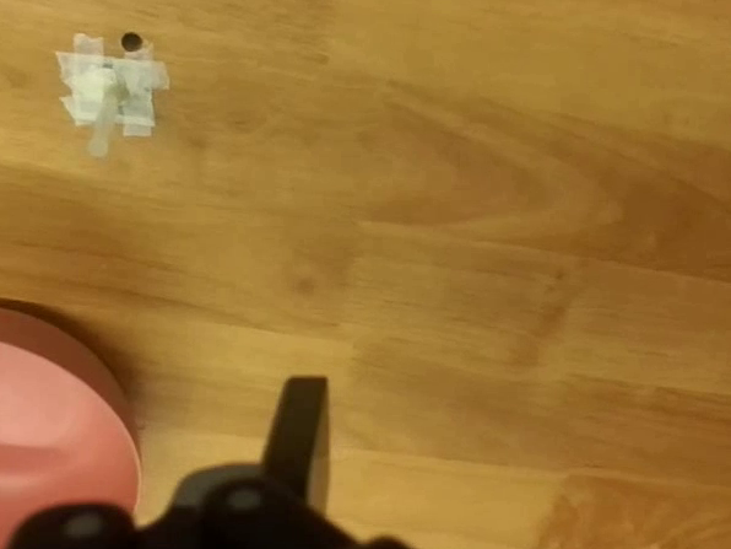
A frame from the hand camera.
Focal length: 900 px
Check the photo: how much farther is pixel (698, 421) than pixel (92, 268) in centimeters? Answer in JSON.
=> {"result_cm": 8.6}
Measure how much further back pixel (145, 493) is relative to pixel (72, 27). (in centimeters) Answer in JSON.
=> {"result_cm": 13.9}
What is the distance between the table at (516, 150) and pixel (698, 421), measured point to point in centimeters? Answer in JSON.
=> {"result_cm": 22.9}
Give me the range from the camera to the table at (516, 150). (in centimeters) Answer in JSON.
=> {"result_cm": 45.7}
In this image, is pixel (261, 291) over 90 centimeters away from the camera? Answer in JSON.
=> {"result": false}
